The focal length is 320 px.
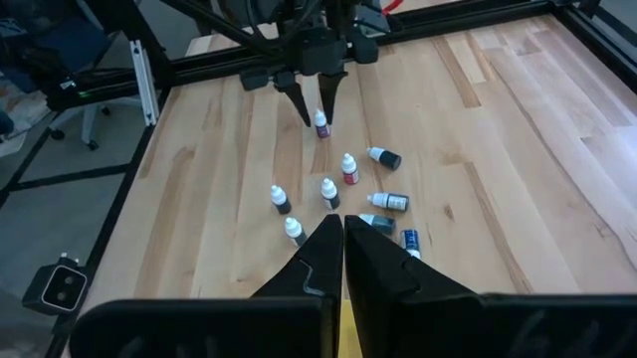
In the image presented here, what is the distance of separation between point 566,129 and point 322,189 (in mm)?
320

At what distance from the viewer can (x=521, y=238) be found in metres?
0.336

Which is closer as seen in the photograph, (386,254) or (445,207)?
(386,254)

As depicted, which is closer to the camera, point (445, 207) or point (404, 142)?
point (445, 207)

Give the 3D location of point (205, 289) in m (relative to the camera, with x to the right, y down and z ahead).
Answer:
(-0.127, 0.130, 0.371)

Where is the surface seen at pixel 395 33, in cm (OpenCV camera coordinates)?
(14.5, -26.3, 59.1)

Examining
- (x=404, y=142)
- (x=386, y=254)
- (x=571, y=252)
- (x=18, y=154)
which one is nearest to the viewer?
(x=386, y=254)

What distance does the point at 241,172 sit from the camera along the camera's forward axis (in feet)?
1.553

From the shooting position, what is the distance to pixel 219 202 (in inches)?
17.57

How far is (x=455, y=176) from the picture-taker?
0.398 m

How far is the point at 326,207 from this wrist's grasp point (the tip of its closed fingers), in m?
0.298

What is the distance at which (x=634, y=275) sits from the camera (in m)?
0.295

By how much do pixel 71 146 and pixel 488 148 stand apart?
2.468m

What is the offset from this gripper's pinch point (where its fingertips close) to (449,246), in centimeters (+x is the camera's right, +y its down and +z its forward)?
(13.2, 5.6, 23.7)

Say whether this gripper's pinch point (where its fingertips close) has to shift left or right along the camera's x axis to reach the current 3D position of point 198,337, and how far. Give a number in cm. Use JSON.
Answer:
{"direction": "left", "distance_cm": 2.4}

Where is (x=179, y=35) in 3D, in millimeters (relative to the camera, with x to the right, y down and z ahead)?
(-323, -334, 760)

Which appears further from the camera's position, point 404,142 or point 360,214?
point 404,142

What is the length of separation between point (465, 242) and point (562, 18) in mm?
463

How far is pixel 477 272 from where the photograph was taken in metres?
0.324

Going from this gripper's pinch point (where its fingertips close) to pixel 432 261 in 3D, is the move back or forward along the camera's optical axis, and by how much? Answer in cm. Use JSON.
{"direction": "forward", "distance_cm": 23.1}

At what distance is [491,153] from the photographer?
0.408 metres

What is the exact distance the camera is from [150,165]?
52.2 centimetres

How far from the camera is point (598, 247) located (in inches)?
12.44

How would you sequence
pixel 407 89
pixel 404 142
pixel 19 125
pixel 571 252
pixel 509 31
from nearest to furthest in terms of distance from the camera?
pixel 571 252, pixel 404 142, pixel 407 89, pixel 509 31, pixel 19 125

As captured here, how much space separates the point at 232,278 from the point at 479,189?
12.08 inches

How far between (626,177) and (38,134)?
9.826 ft

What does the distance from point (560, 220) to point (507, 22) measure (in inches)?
16.00
